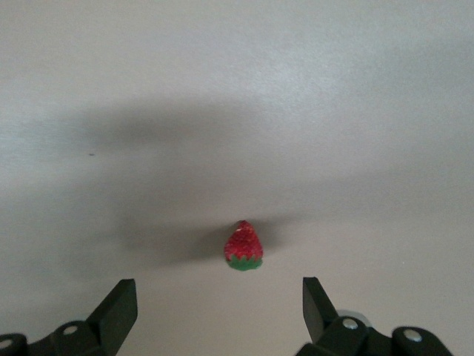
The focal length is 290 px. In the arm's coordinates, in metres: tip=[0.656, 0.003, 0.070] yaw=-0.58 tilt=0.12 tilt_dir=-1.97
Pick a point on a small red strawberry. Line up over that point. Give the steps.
Small red strawberry: pixel (242, 250)
Where the gripper would land: (222, 229)
Error right in the picture: about 0.016 m
Error up in the picture: about -0.010 m
Picture right, in the arm's axes = (cos(yaw), sin(yaw)) = (cos(-0.58), sin(-0.58)) = (0.836, -0.548)
Picture up, in the arm's axes = (-sin(yaw), cos(yaw)) = (0.548, 0.836)
Move = error right * picture right + error up * picture up = 0.016 * (0.836, -0.548) + (-0.010) * (0.548, 0.836) = (0.008, -0.017) m
Target = tip + move = (0.656, 0.003) + (0.008, -0.017) = (0.664, -0.014) m
Length of the move = sqrt(0.008^2 + (-0.017)^2) = 0.019 m
Lined up to begin with (within 0.02 m)? 0.019 < 0.02, so yes
